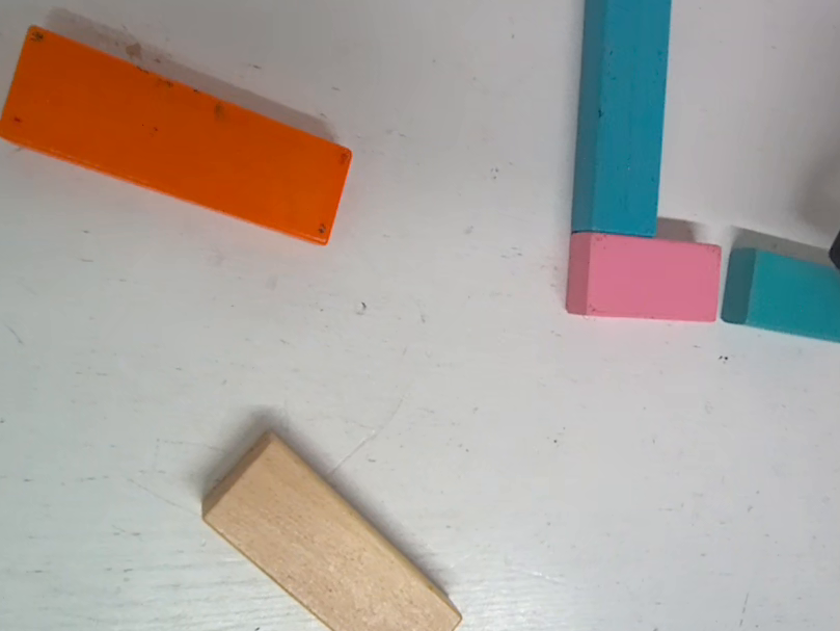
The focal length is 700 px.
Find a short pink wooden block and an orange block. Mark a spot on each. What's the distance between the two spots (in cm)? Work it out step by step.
Short pink wooden block: pixel (654, 280), depth ≈ 26.1 cm
Orange block: pixel (114, 119), depth ≈ 19.1 cm
Difference in the image plane ≈ 16.9 cm
Depth difference = 26.1 − 19.1 = 7.0 cm
Total distance = √(difference in the image plane² + depth difference²) = √(16.9² + 7.0²) = 18.3 cm
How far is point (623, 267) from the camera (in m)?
0.255
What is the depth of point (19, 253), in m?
0.196
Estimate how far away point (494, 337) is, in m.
0.253
